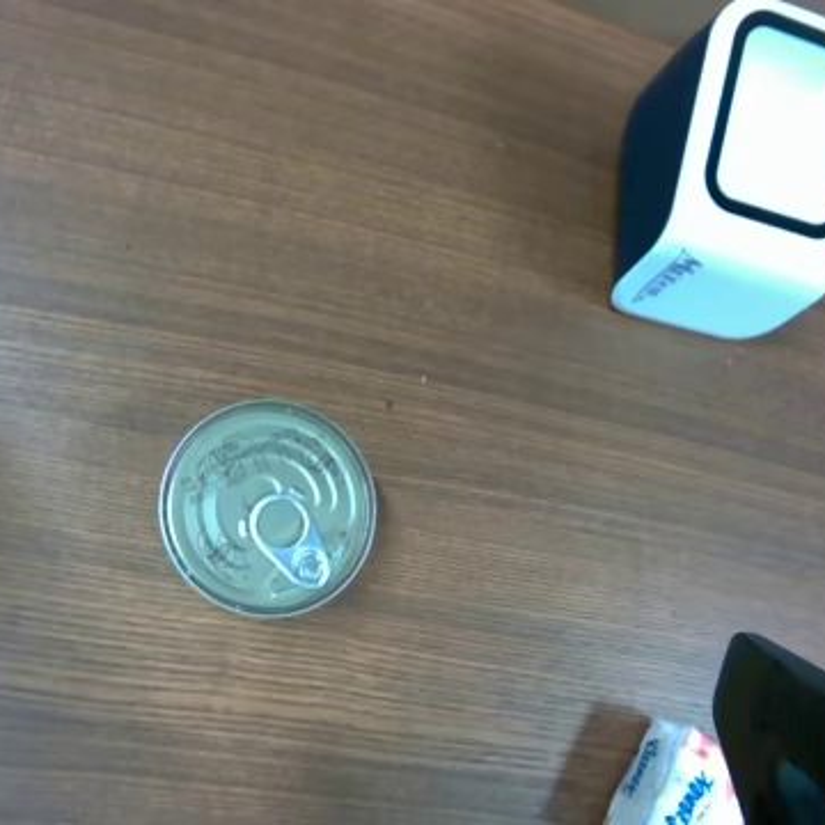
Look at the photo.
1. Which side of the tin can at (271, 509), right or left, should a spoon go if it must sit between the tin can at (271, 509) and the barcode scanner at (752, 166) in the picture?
right
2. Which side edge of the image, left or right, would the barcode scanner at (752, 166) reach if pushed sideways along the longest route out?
left
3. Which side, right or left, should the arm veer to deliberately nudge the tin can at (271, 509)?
left
